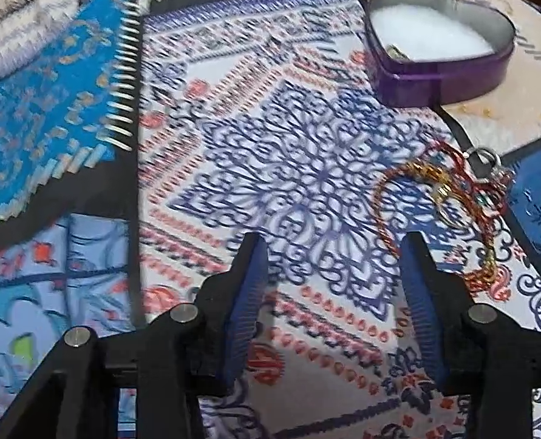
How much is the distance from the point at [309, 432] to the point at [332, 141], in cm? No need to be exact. 14 centimeters
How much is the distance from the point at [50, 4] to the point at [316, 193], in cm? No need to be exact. 42 centimeters
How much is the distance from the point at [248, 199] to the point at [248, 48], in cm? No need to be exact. 11 centimeters
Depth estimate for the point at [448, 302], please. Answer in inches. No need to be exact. 3 inches
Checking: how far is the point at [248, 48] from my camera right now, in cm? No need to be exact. 23 centimeters
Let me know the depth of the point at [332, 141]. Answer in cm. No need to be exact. 19 centimeters
